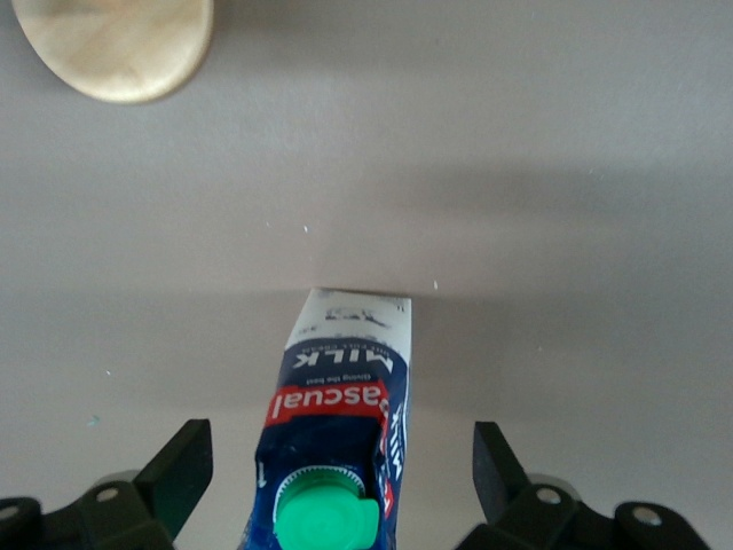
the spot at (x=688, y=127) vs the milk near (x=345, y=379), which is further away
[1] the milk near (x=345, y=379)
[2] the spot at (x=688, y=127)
2
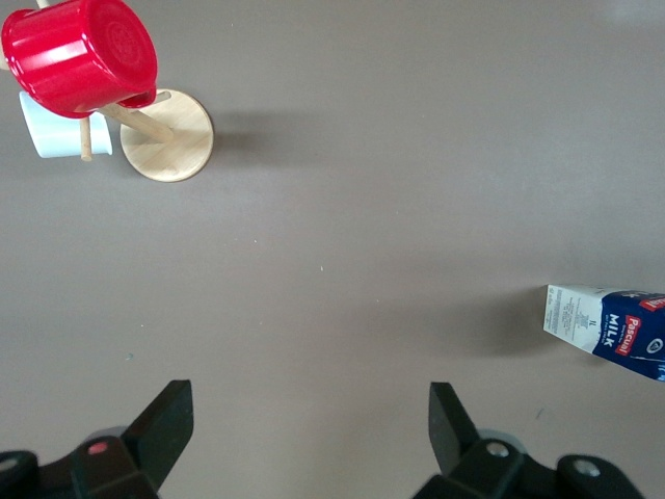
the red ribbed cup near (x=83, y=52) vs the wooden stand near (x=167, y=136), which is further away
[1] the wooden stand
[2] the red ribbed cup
1
